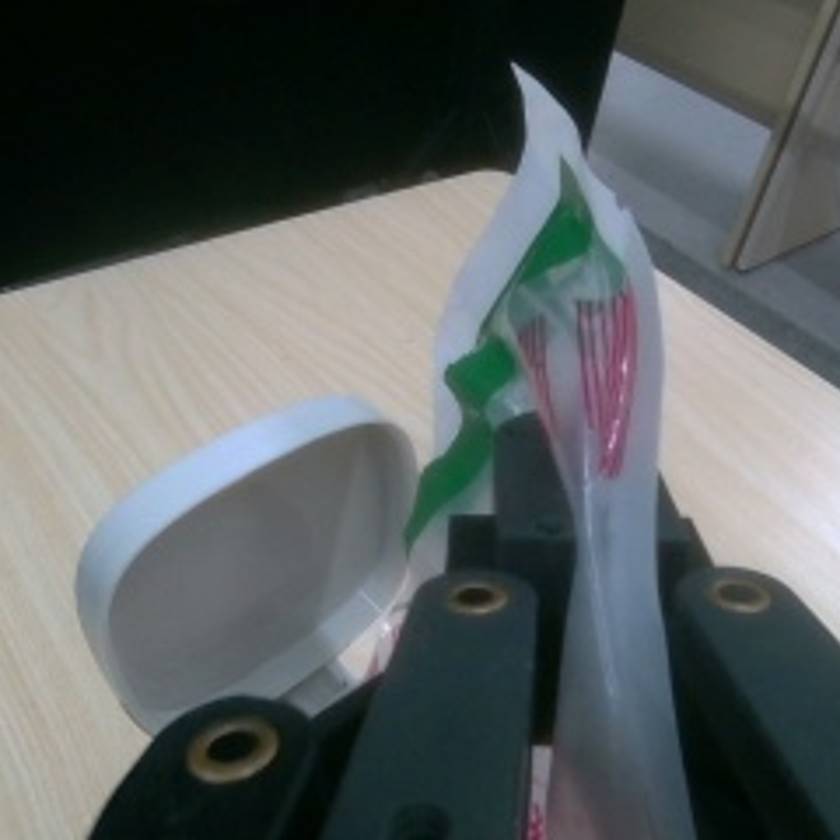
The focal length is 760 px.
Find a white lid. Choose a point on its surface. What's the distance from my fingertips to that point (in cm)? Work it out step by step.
Where the fingertips would meet: pixel (549, 465), depth: about 11.2 cm
White lid: pixel (239, 568), depth: about 15.4 cm
Ahead = object depth - fingertip depth = 15.4 - 11.2 = 4.2 cm
Right of the fingertips: about -5.9 cm
Down from the fingertips: about 2.4 cm
Straight-line distance = sqrt(ahead^2 + right^2 + down^2) = sqrt(4.2^2 + (-5.9)^2 + 2.4^2) = 7.6 cm
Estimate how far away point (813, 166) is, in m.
1.794
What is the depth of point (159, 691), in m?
0.154
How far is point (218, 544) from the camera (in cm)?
14.3
